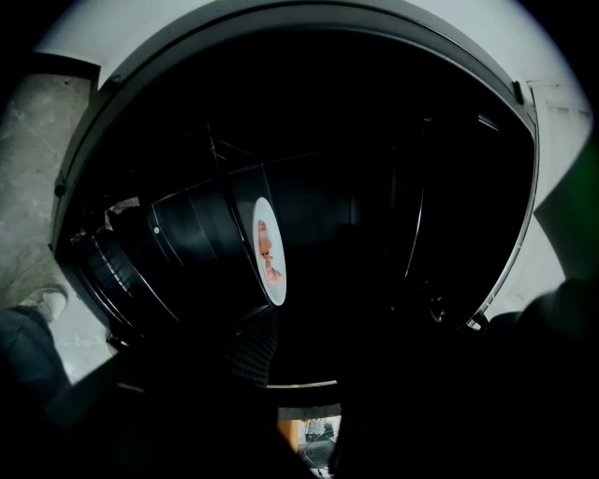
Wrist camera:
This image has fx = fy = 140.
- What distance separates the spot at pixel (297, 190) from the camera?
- 13.4 inches
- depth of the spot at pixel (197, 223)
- 14.4 inches
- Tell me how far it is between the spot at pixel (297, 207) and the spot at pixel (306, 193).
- 1.7 inches
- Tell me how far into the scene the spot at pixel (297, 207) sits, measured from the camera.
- 14.2 inches
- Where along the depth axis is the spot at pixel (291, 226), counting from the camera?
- 15.2 inches
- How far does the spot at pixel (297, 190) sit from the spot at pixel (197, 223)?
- 12.0 inches
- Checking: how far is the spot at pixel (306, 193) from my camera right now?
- 13.6 inches
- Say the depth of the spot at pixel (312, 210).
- 14.4 inches
